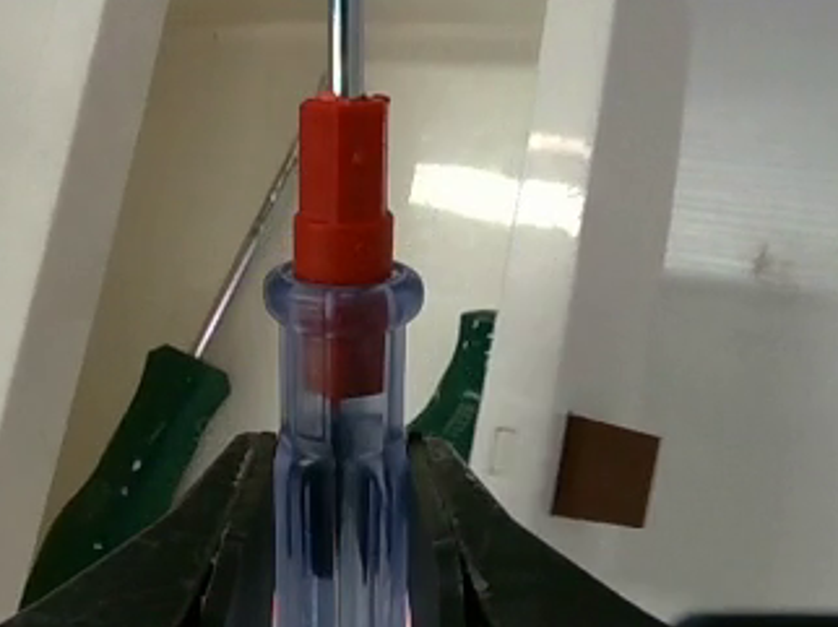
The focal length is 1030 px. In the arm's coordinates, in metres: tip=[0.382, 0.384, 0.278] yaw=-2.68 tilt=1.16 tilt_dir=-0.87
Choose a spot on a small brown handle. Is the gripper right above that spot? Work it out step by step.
Small brown handle: at (607, 466)
Spot straight below the gripper: (702, 526)
Offset right in the picture ≈ 0.018 m (measured in the arm's xy plane; from this camera angle, the point appears left of the landing spot)
Offset up in the picture ≈ 0.005 m
Picture right, in the arm's axes = (cos(yaw), sin(yaw)) = (cos(-2.68), sin(-2.68)) = (-0.895, -0.445)
Picture up, in the arm's axes = (-sin(yaw), cos(yaw)) = (0.445, -0.895)
Move = offset right · picture right + offset up · picture up = 0.018 · (-0.895, -0.445) + 0.005 · (0.445, -0.895) = (-0.014, -0.012) m
Goal = tip + move = (0.382, 0.384) + (-0.014, -0.012) = (0.368, 0.372) m
Length of the move = √((-0.014)² + (-0.012)²) = 0.018 m
Lined up (within 0.02 m)? 0.018 < 0.02, so yes
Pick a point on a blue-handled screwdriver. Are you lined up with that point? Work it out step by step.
Blue-handled screwdriver: at (344, 253)
Spot straight below the gripper: (702, 526)
Offset right in the picture ≈ 0.015 m (measured in the arm's xy plane; from this camera angle, the point appears left of the landing spot)
Offset up in the picture ≈ 0.021 m
Picture right, in the arm's axes = (cos(yaw), sin(yaw)) = (cos(-2.68), sin(-2.68)) = (-0.895, -0.445)
Picture up, in the arm's axes = (-sin(yaw), cos(yaw)) = (0.445, -0.895)
Move = offset right · picture right + offset up · picture up = 0.015 · (-0.895, -0.445) + 0.021 · (0.445, -0.895) = (-0.004, -0.025) m
Goal = tip + move = (0.382, 0.384) + (-0.004, -0.025) = (0.378, 0.359) m
Length of the move = √((-0.004)² + (-0.025)²) = 0.025 m
Lined up (within 0.02 m)? 0.025 ≥ 0.02, so no
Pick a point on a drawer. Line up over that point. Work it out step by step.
Drawer: at (597, 87)
Spot straight below the gripper: (702, 526)
Offset right in the picture ≈ 0.030 m (measured in the arm's xy plane; from this camera angle, the point appears left of the landing spot)
Offset up in the picture ≈ 0.070 m
Picture right, in the arm's axes = (cos(yaw), sin(yaw)) = (cos(-2.68), sin(-2.68)) = (-0.895, -0.445)
Picture up, in the arm's axes = (-sin(yaw), cos(yaw)) = (0.445, -0.895)
Move = offset right · picture right + offset up · picture up = 0.030 · (-0.895, -0.445) + 0.070 · (0.445, -0.895) = (0.004, -0.076) m
Goal = tip + move = (0.382, 0.384) + (0.004, -0.076) = (0.386, 0.308) m
Length of the move = √(0.004² + (-0.076)²) = 0.076 m
Already lined up (within 0.02 m)? 0.076 ≥ 0.02, so no
